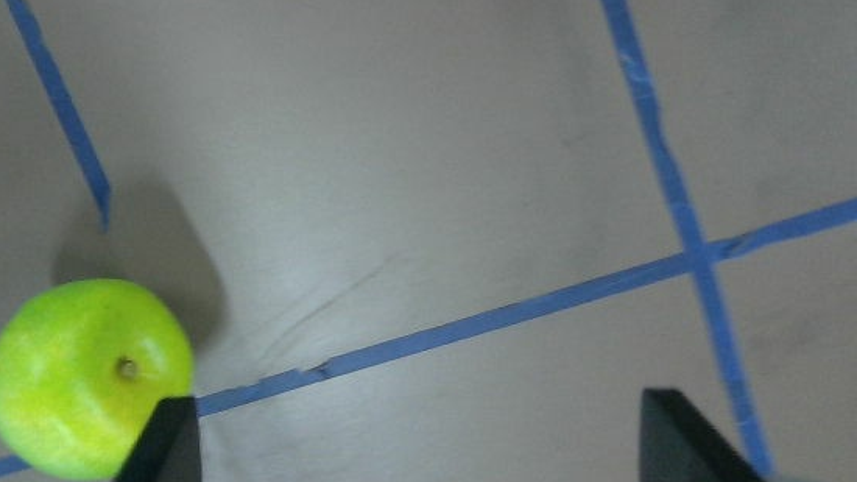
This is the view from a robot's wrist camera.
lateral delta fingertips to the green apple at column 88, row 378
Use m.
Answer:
0.120 m to the left
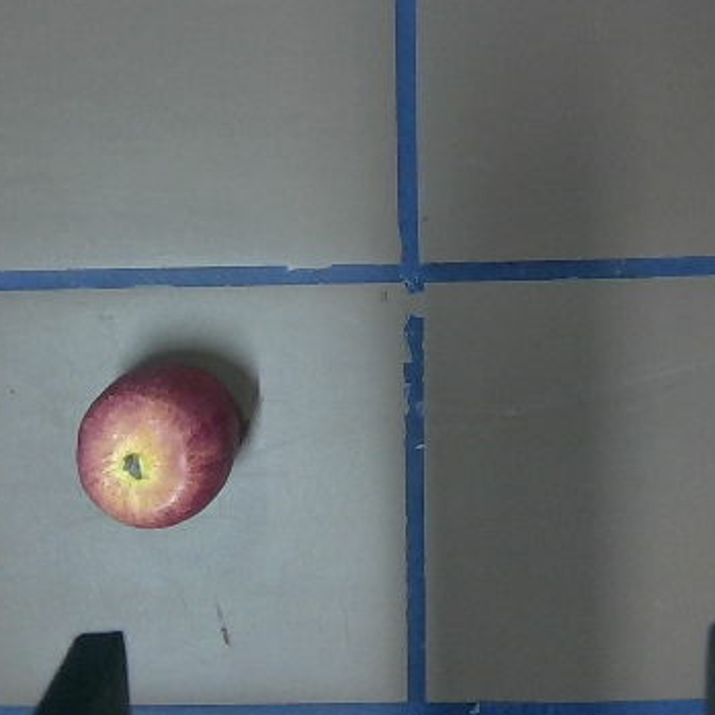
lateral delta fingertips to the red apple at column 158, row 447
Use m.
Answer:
0.096 m to the left
